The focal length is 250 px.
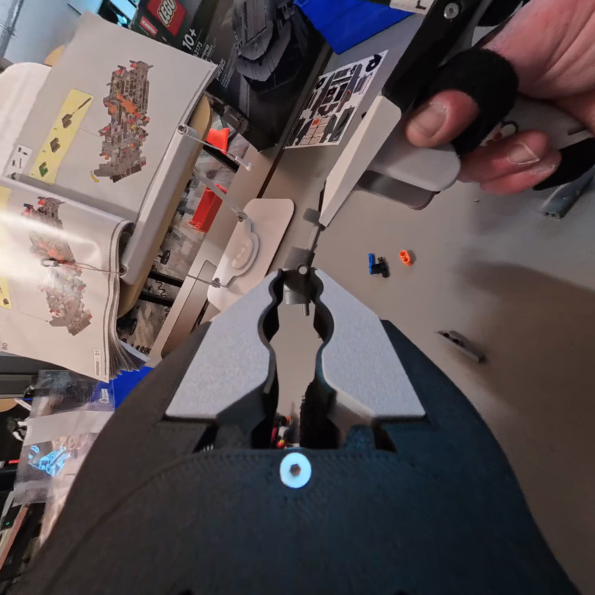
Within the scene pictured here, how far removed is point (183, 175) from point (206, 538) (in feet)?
1.23

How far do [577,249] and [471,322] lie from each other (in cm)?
8.0

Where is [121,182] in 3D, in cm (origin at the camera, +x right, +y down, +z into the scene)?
(-22.0, -14.4, 31.3)

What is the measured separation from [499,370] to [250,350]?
0.626ft

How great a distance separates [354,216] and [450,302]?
0.16 meters

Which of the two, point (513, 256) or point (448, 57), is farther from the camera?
point (513, 256)

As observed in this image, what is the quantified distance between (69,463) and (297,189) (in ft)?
1.64

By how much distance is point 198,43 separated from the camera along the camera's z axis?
0.38m

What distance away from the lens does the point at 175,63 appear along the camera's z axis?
0.33 meters

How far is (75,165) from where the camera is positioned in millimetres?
315

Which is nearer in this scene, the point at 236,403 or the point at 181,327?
the point at 236,403

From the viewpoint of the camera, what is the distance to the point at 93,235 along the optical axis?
0.29 metres

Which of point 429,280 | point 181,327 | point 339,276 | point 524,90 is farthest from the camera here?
point 181,327

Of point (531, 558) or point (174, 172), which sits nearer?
point (531, 558)

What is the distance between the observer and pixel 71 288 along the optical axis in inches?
12.04

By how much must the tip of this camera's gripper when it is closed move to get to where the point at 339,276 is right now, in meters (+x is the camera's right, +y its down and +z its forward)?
(0.051, -0.010, 0.151)

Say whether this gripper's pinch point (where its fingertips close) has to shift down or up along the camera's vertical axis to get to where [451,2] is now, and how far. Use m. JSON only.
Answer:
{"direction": "up", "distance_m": 0.107}

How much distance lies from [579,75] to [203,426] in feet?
0.67

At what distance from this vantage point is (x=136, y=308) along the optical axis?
3.64 m

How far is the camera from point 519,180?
0.15m

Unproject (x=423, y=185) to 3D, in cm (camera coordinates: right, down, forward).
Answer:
(6.9, -6.1, 13.6)

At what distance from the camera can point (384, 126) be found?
4.79 inches

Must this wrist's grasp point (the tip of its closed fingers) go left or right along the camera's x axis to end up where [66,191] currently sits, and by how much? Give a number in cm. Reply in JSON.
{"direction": "left", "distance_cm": 29.0}

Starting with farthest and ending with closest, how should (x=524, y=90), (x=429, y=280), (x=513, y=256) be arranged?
1. (x=429, y=280)
2. (x=513, y=256)
3. (x=524, y=90)

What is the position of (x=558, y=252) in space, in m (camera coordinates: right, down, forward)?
(0.184, -0.032, 0.176)

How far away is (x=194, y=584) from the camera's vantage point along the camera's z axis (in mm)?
37

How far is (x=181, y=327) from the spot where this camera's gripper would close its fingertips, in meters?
0.50
